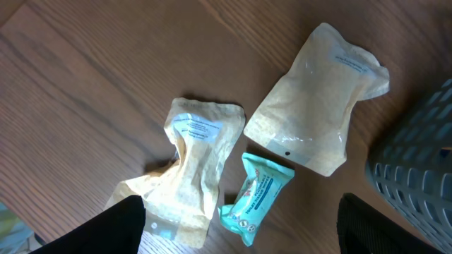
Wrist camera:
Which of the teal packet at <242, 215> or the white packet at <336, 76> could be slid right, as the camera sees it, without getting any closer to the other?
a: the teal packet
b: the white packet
b: the white packet

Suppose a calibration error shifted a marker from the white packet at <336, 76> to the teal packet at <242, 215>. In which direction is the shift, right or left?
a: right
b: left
b: left

